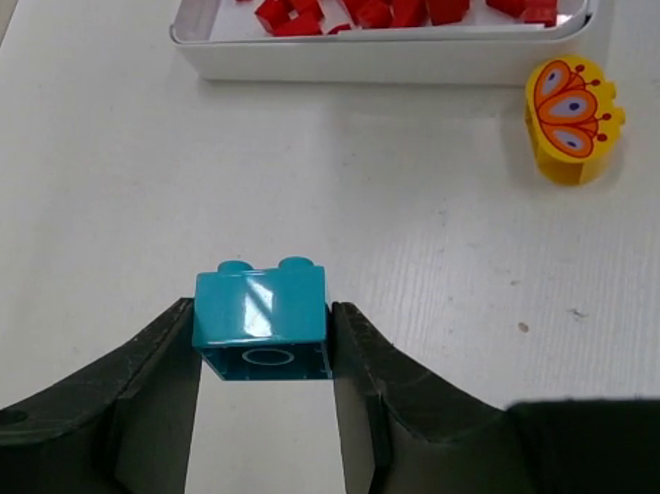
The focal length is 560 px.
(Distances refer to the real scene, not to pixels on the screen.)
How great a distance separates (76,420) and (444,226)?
284mm

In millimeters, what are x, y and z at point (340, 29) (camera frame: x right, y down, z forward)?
(6, -142, 367)

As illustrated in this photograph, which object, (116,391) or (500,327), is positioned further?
(500,327)

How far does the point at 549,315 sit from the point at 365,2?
9.04 inches

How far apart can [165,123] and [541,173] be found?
0.267m

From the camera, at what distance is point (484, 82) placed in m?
0.348

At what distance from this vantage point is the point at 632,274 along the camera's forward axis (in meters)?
0.298

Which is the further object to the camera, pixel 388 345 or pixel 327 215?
pixel 327 215

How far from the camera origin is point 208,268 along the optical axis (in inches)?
14.60

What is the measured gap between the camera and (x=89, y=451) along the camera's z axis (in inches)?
2.46

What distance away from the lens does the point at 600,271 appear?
11.93 inches

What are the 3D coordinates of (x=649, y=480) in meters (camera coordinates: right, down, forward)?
(0.018, 0.013, 0.032)

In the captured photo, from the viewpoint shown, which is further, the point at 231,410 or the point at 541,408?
the point at 231,410

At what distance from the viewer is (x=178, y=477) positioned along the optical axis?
0.110 m

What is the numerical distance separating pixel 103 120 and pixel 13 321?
0.172 meters

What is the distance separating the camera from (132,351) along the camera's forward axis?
0.103m

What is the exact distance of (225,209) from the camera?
381 mm

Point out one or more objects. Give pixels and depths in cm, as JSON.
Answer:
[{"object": "tray", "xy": [382, 57], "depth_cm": 34.4}, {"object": "blue brick", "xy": [261, 320], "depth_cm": 12.9}, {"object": "bench", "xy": [82, 188], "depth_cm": 42.4}]
